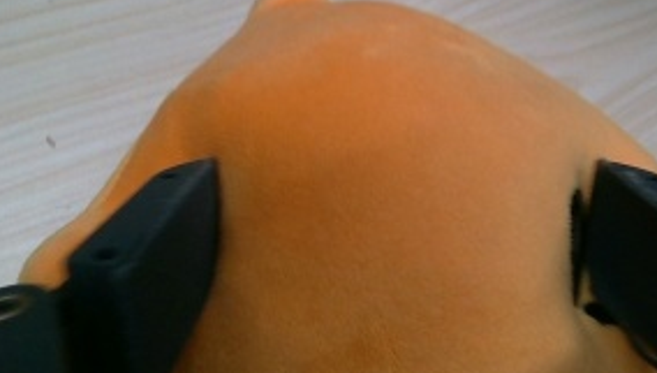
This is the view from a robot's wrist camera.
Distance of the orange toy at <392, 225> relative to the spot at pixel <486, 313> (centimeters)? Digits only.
2.2

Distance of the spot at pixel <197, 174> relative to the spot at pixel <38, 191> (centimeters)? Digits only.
12.5

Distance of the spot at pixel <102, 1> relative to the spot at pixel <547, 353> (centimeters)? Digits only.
22.7

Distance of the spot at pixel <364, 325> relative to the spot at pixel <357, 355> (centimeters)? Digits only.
0.5

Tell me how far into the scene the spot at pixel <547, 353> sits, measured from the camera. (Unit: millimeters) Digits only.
83

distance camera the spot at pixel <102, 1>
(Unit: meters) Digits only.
0.226

